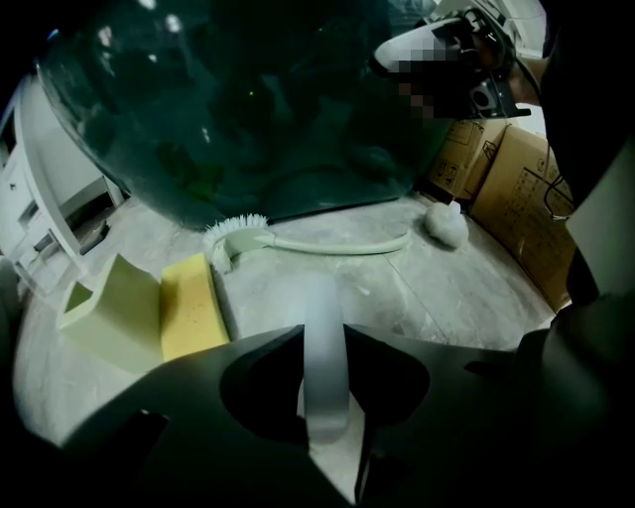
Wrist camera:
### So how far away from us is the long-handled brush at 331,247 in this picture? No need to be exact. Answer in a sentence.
In camera coordinates, the long-handled brush at 331,247 has a depth of 24 centimetres.

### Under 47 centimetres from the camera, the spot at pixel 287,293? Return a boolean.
true

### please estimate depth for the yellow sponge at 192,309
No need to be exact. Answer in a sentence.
As far as I can tell, the yellow sponge at 192,309 is 13 centimetres from the camera.

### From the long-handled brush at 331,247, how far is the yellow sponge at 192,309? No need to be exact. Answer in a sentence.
Going straight from the long-handled brush at 331,247 to the yellow sponge at 192,309 covers 20 centimetres.

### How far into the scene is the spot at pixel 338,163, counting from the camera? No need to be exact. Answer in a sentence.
The picture puts the spot at pixel 338,163 at a depth of 25 centimetres.

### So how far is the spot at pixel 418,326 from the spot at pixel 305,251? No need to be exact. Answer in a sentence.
Measured in 3D, the distance from the spot at pixel 418,326 to the spot at pixel 305,251 is 20 centimetres.

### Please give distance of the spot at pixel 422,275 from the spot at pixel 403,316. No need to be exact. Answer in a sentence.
From the spot at pixel 422,275 to the spot at pixel 403,316 it is 10 centimetres.

